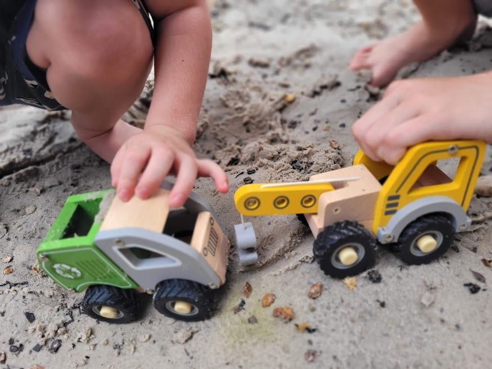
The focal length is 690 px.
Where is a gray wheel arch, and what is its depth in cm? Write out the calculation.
Pixel: (421, 210)
Endpoints: (377, 228), (461, 207)
Size in the image = √((461 − 377)² + (228 − 207)²) = 87 px
Actual size ≈ 7.2 cm
Depth = focal length × actual size / size in the image = 690 × 7.2 / 87 = 57.1 cm
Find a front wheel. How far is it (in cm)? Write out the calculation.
Pixel: (345, 249)
Endpoints: (313, 253), (375, 246)
Size in the image = √((375 − 313)² + (253 − 246)²) = 62 px
Actual size ≈ 5.2 cm
Depth = focal length × actual size / size in the image = 690 × 5.2 / 62 = 57.9 cm
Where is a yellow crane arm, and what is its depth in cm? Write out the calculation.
Pixel: (282, 197)
Endpoints: (235, 203), (358, 178)
Size in the image = √((358 − 235)² + (203 − 178)²) = 126 px
Actual size ≈ 10.4 cm
Depth = focal length × actual size / size in the image = 690 × 10.4 / 126 = 57.0 cm
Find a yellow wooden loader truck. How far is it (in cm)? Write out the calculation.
Pixel: (376, 206)
Endpoints: (236, 229), (473, 187)
Size in the image = √((473 − 236)² + (229 − 187)²) = 241 px
Actual size ≈ 20.0 cm
Depth = focal length × actual size / size in the image = 690 × 20.0 / 241 = 57.3 cm
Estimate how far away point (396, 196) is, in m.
0.560
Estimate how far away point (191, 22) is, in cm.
66.9
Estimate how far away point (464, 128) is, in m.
0.543
